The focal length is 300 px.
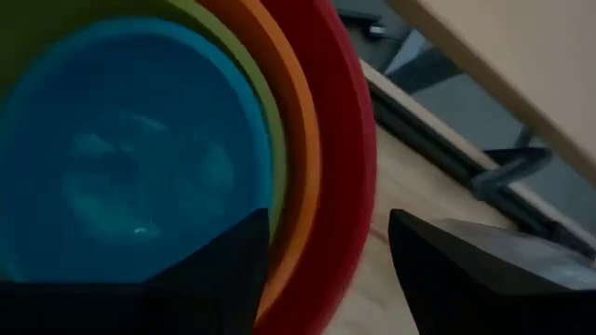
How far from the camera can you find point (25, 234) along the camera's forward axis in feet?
0.494

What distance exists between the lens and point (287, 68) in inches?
5.93

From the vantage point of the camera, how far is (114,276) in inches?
6.23

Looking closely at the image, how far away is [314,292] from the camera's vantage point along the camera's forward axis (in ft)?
0.478

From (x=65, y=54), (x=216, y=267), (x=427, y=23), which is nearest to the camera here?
(x=216, y=267)

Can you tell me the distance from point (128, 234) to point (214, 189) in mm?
56

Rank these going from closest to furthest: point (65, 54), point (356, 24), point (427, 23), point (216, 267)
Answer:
1. point (216, 267)
2. point (65, 54)
3. point (427, 23)
4. point (356, 24)

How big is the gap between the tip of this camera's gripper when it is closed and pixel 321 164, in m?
0.056

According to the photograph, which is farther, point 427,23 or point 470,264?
point 427,23

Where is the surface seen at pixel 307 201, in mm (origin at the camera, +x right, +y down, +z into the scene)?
(4, 17, 153)

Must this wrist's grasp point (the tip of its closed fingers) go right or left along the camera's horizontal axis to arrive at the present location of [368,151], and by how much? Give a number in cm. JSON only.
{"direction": "right", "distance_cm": 2.4}

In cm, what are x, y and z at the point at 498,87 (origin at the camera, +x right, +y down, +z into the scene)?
(17.8, -7.2, 26.7)

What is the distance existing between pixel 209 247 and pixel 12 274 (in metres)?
0.137

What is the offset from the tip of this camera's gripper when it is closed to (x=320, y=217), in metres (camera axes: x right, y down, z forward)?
(0.001, 0.007, 0.049)

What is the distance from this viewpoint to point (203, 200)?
0.176m

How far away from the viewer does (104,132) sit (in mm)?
172

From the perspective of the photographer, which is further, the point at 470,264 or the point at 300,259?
the point at 300,259

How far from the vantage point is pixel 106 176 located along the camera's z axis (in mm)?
174

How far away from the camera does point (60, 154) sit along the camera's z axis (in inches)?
6.46

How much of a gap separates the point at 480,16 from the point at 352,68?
0.186m

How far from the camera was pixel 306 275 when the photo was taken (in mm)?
152

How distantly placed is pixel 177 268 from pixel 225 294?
12mm

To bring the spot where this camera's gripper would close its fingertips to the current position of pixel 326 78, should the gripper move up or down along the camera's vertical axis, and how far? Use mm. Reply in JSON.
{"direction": "up", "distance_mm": 64}

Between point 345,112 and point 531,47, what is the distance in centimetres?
23.1

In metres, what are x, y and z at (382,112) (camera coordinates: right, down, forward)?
(0.070, -0.048, 0.256)

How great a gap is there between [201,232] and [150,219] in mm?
33
